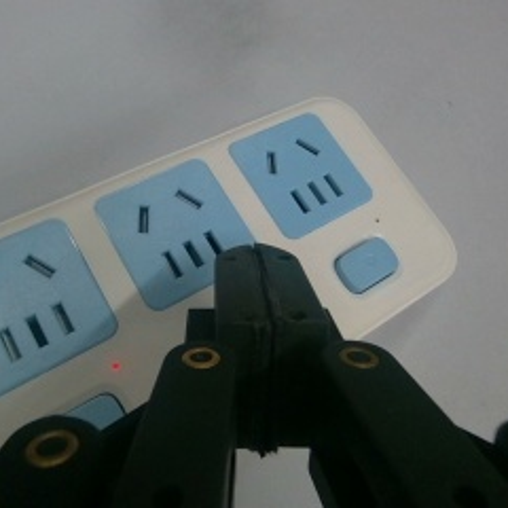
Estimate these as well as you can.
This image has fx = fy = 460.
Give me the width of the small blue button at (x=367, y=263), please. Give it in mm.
11
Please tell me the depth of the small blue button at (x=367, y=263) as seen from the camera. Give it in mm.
128
